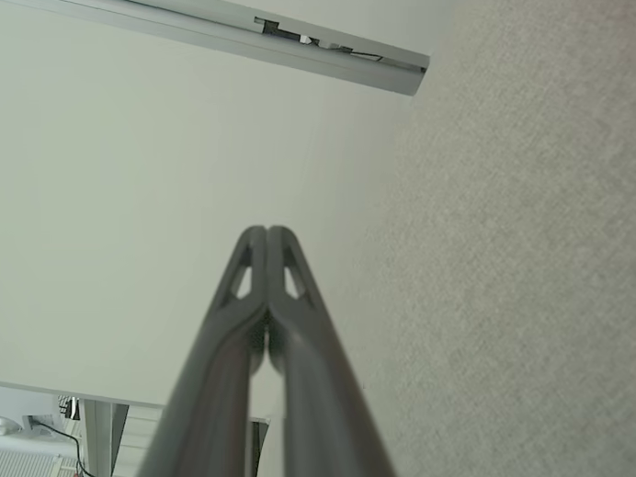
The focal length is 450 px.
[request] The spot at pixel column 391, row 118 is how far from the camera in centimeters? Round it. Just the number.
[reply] 71
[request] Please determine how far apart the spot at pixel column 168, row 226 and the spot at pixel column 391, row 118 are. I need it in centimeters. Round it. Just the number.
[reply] 44
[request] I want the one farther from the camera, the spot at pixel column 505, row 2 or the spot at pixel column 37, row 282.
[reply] spot at pixel column 37, row 282
